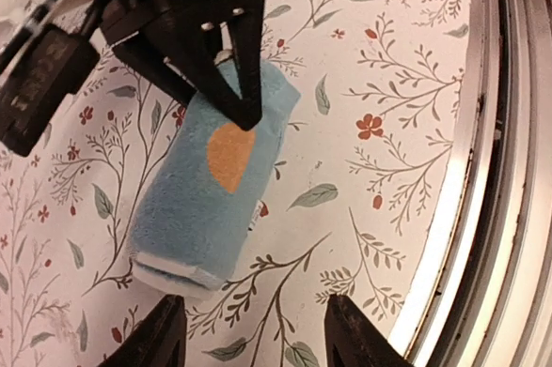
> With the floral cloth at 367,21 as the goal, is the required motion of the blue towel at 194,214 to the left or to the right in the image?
Right.
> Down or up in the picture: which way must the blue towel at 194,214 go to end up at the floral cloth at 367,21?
Up.
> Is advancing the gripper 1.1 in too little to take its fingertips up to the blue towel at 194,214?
Yes.
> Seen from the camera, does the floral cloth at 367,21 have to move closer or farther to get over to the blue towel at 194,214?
Closer.
